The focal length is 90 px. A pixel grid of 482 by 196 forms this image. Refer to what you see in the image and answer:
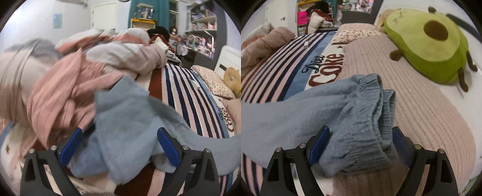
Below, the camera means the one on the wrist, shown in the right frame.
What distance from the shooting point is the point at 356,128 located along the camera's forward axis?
0.294ft

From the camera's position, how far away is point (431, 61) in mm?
174

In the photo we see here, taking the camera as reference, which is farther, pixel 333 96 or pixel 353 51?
pixel 353 51

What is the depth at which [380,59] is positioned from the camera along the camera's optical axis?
0.230 meters

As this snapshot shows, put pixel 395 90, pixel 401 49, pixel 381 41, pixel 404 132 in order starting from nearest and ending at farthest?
1. pixel 404 132
2. pixel 395 90
3. pixel 401 49
4. pixel 381 41

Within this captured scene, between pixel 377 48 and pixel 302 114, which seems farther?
pixel 377 48

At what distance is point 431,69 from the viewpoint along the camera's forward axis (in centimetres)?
18.5

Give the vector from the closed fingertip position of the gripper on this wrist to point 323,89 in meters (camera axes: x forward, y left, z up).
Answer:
(0.030, 0.066, 0.059)

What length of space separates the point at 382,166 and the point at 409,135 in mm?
57

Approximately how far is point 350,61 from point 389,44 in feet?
0.540

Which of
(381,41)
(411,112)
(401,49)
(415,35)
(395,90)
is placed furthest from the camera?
(381,41)

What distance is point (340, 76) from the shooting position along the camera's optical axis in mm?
244

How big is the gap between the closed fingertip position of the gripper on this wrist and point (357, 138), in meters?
0.045

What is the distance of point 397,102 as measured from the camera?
0.148 metres

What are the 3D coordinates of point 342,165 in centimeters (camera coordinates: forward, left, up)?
(7.9, 1.7, -6.5)

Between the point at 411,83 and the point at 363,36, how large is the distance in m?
0.469

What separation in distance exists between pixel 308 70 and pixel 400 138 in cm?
34.7

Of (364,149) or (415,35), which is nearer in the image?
(364,149)

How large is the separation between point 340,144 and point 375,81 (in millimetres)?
92

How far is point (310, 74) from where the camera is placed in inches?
11.03

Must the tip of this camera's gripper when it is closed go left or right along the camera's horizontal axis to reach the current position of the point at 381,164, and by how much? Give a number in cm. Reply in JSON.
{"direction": "right", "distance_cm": 2.3}

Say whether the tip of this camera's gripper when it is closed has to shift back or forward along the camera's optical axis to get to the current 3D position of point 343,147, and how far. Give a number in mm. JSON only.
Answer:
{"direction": "back", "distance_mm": 45}

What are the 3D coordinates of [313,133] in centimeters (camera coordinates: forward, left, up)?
(12.5, 7.1, -4.9)

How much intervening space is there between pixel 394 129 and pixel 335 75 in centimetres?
24.4

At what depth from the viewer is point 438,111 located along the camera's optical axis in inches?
5.05

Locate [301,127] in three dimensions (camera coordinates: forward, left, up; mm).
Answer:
(127, 95, -41)

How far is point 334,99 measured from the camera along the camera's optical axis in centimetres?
14.2
